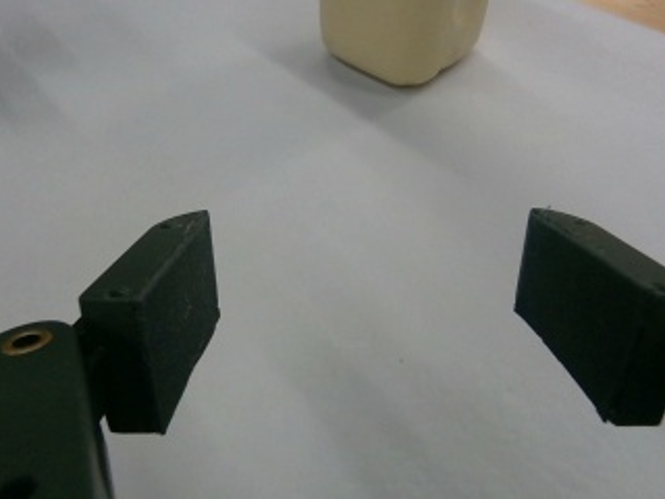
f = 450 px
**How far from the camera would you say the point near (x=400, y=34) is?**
24.1 centimetres

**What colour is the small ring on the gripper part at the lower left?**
The ring is a brassy gold colour.

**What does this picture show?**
Two dark gripper fingers are held open over a pale, flat surface, with the lower part of a cream-coloured object at the top edge.

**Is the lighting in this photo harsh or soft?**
The lighting is soft, with only faint shadows.

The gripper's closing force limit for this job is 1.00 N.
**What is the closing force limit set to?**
The closing force limit is 1.00 N.

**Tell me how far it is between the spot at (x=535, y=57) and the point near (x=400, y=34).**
11.3 centimetres

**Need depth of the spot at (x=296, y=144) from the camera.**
24.9 centimetres

